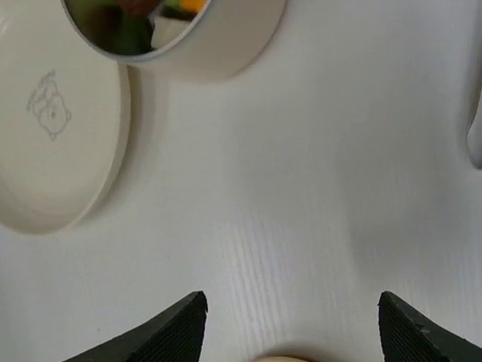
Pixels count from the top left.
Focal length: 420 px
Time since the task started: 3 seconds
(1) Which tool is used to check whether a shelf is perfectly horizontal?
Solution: A spirit level
(2) what is distance of the cream plate at [35, 120] to the camera
Use centimeters. Digits only.
Solution: 32.8
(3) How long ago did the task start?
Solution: 3 seconds ago
(4) Is the spot at [237, 40] less than 30 cm from the gripper's fingertips? (yes/no)
Solution: yes
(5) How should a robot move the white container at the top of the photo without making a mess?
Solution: Keep it upright and move slowly
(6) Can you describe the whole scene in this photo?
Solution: A pale tabletop holds a cream plate with a small line drawing of an animal on it, next to a white container with colourful items inside. Two black gripper fingers reach in from the bottom edge. Parts of other objects show at the right and bottom edges.
(7) What left-right shift would put the TCP in line with the cream plate at [35, 120] (centimeters)?
Solution: 20.7 left
(8) In gripper-forward terms, how far away is the food at [141, 0] from the tips (centimeters)? Digits only.
Solution: 18.4
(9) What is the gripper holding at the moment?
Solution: Nothing, its fingers are apart
